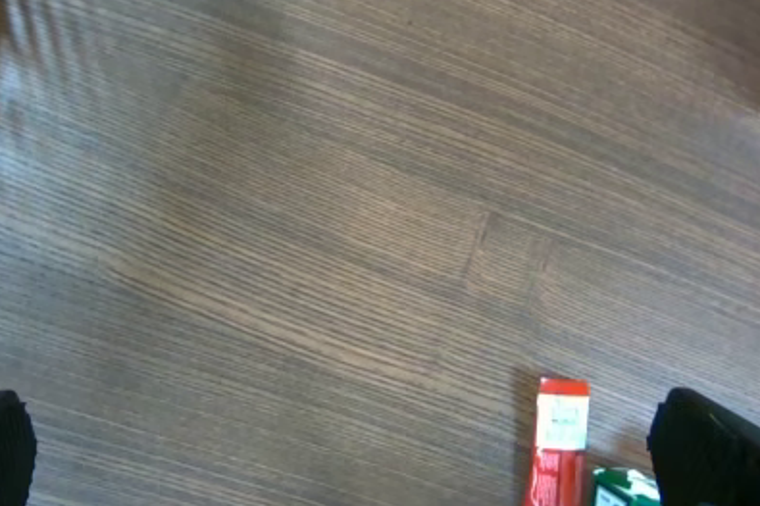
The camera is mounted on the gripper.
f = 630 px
Query: After spinning the image half a turn, is the red stick pack located at column 557, row 480 on the right-hand side?
Result: No
Query: Which way, right or left, should a helper shove the red stick pack located at column 557, row 480, as seen by the camera, so the gap between it and the gripper shrinks?
Result: Left
